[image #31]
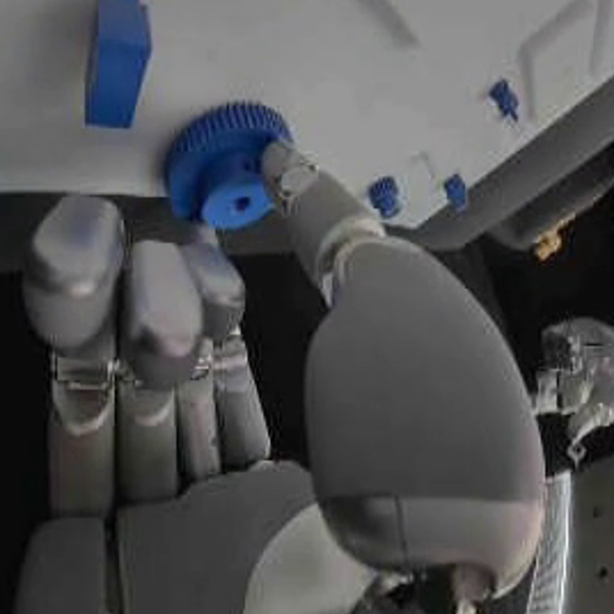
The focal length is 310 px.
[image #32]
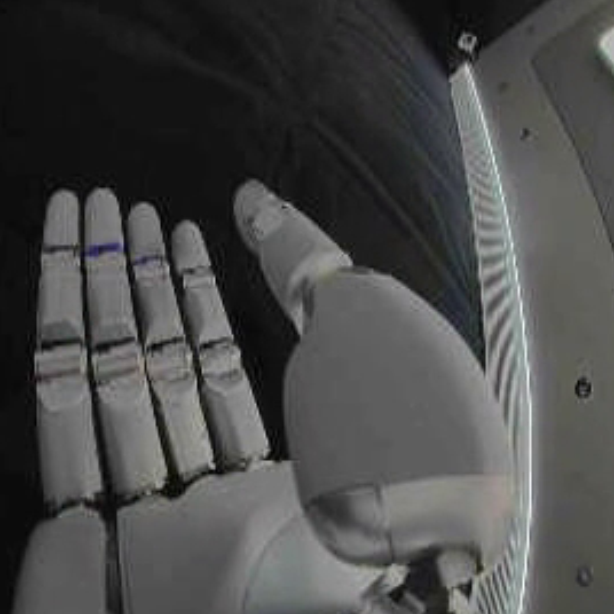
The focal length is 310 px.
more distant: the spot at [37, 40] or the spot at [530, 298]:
the spot at [530, 298]
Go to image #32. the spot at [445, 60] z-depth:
84.6 in
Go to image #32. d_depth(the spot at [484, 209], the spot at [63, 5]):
46.5 in
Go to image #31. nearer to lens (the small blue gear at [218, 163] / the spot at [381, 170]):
the small blue gear at [218, 163]
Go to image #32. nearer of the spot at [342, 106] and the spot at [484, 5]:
the spot at [342, 106]
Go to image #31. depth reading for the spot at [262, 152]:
4.9 in
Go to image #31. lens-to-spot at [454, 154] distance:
8.9 in
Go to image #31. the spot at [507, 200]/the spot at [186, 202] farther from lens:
the spot at [507, 200]
